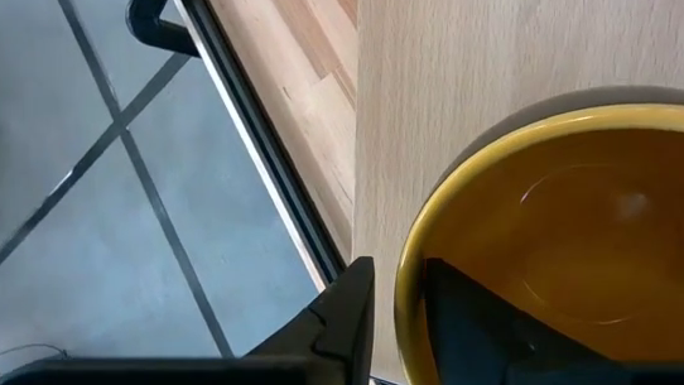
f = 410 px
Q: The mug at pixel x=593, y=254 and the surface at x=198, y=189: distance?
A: ~5.0 feet
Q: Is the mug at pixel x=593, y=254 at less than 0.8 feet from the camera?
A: yes
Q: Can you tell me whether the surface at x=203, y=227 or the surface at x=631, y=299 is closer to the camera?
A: The surface at x=631, y=299 is nearer.
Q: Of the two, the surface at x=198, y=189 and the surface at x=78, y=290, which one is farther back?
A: The surface at x=78, y=290, it's more distant.
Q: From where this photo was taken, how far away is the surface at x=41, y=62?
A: 6.6 feet or so.
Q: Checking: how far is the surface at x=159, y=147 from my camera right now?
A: The depth is 5.4 feet.
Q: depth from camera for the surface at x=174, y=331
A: Maybe 5.6 feet.
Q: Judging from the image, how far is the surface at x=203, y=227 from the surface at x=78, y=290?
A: The distance is about 3.2 feet.
